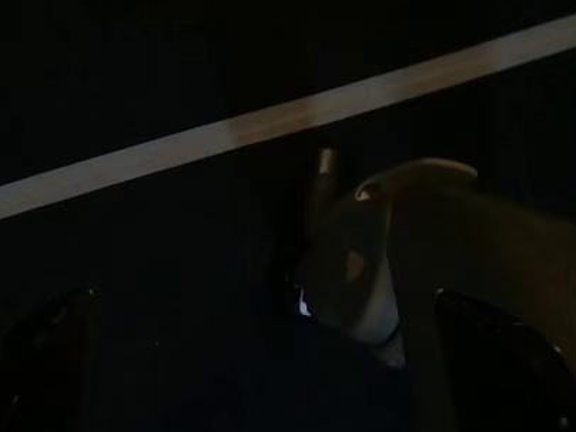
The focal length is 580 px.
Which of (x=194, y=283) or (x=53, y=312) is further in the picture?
(x=194, y=283)

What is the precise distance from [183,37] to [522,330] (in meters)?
0.560

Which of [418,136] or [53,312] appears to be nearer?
[53,312]

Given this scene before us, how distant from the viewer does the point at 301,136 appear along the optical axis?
629mm

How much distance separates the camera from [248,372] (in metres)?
0.672

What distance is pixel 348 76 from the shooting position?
625mm

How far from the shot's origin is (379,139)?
2.096 ft

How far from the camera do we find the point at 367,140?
0.638 meters

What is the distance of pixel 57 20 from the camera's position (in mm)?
576

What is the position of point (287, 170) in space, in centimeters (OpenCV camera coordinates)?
(-0.2, -4.9, 63.4)

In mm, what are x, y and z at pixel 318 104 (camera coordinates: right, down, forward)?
(31, -117, 626)

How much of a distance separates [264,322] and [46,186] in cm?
28.4

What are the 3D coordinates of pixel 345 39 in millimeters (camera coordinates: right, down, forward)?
(58, -181, 617)

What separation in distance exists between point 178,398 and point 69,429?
60.4 cm

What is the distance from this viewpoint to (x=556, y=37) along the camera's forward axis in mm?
648

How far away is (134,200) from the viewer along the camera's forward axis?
617mm

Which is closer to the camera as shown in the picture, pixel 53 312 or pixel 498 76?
pixel 53 312

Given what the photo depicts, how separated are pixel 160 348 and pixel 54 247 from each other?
0.163 meters

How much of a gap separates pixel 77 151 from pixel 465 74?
0.416 m

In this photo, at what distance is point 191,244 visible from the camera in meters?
0.635

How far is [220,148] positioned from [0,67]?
23.9 centimetres
